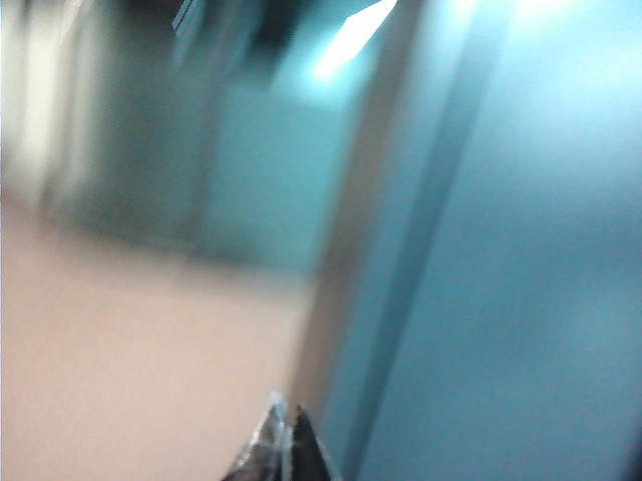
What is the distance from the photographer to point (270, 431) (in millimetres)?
86

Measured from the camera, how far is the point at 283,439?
9.0 cm
